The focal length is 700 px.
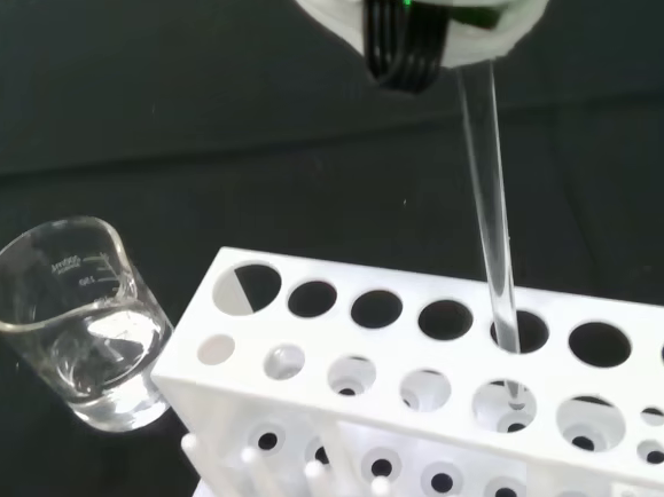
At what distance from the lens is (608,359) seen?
34.7 cm

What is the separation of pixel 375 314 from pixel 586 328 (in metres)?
0.085

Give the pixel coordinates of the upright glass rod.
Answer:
(491, 230)

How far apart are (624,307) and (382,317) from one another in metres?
0.095

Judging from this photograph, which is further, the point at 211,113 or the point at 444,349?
the point at 211,113

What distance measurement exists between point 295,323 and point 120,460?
0.143 m

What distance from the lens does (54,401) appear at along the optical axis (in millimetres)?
397

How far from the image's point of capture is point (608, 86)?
49.2 centimetres

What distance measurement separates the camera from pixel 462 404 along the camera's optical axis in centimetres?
25.3

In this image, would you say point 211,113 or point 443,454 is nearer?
point 443,454

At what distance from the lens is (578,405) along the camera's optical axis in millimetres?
327

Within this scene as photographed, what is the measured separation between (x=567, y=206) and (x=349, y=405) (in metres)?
0.229

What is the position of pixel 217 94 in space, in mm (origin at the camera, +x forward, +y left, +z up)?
(571, 93, 125)

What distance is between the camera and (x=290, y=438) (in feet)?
1.152

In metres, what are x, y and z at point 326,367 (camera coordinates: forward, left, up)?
(0.272, 0.002, -0.046)

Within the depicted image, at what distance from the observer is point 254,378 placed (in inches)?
10.78

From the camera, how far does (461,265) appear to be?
1.343 feet

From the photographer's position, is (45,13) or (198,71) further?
(45,13)
